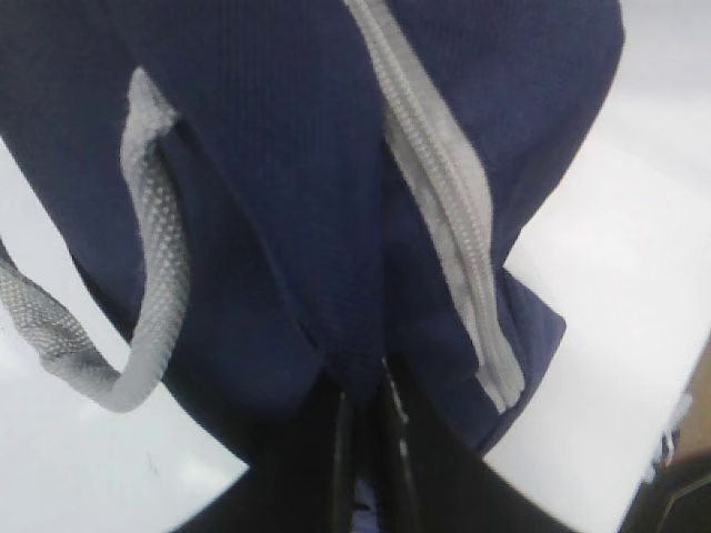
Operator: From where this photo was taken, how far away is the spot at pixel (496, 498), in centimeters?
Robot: 6.7 centimeters.
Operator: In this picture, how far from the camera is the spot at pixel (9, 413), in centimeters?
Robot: 32.4 centimeters.
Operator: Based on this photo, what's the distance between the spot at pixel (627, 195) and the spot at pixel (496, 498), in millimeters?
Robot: 291 millimeters.
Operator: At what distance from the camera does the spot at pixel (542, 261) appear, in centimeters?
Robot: 30.7 centimeters.
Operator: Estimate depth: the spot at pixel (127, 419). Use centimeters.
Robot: 31.1 centimeters.
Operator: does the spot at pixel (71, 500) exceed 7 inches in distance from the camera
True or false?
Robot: True.
